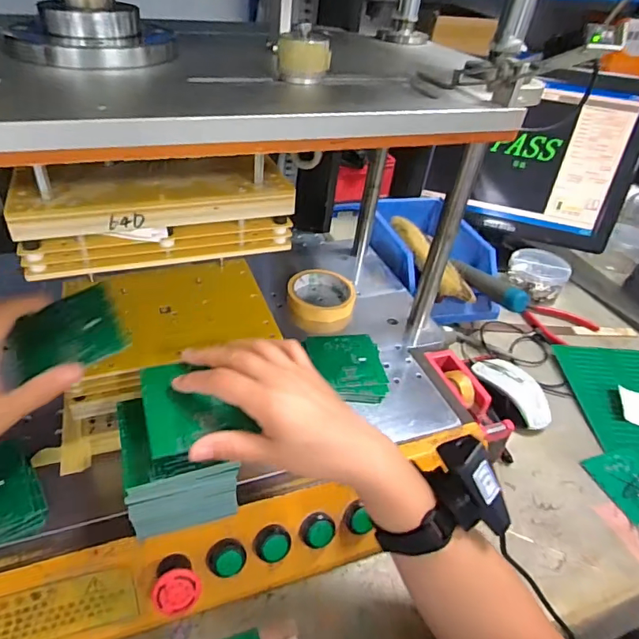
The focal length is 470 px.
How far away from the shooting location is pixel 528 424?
0.61 meters

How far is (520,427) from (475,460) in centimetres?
31.9

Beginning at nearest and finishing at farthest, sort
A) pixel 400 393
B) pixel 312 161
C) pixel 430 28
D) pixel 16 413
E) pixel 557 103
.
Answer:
pixel 16 413, pixel 400 393, pixel 312 161, pixel 557 103, pixel 430 28

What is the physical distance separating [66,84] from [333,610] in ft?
1.65

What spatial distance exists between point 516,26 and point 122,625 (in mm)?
605

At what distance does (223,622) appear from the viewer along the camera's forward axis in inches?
16.26

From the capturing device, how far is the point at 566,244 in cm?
85.5

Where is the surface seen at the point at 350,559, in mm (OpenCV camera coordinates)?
(27, 224, 446)

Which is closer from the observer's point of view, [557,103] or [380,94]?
[380,94]

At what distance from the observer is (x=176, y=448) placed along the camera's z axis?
1.060 feet

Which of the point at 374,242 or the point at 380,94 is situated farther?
the point at 374,242

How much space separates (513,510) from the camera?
0.53m

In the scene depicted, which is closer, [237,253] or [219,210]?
[219,210]

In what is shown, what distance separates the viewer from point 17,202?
29.3 centimetres

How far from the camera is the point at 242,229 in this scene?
36.2cm

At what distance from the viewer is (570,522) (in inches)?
20.77

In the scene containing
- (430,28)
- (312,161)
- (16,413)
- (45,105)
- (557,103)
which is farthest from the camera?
(430,28)

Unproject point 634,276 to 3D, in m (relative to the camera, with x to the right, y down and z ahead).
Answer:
(0.582, -0.082, 0.911)

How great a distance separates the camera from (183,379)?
346 mm

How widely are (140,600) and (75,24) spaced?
46.7 centimetres

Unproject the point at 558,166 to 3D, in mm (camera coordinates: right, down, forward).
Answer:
(409, -265, 832)

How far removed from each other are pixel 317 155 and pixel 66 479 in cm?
55.6

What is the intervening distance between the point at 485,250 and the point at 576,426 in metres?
0.29
